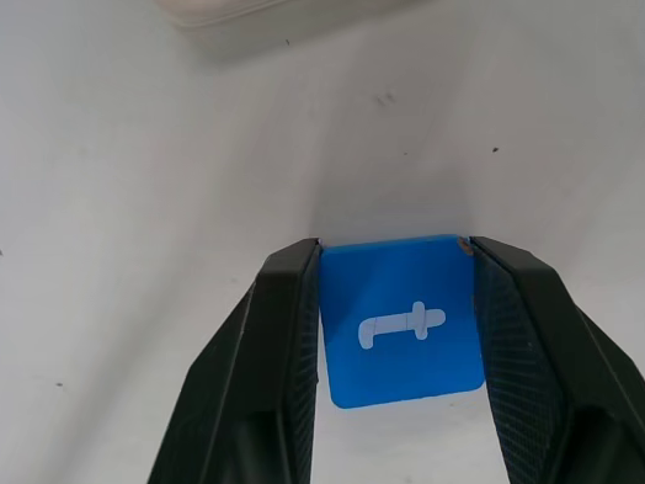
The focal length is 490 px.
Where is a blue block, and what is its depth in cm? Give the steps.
Pixel: (400, 338)
Edges: (392, 241), (408, 398)
Span in the image = √((408 − 392)² + (398 − 241)²) = 158 px
Physical span ≈ 3.3 cm
Depth = focal length × physical span / span in the image = 490 × 3.3 / 158 = 10.2 cm
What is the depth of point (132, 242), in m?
0.101
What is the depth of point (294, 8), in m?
0.094
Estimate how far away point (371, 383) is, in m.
0.099
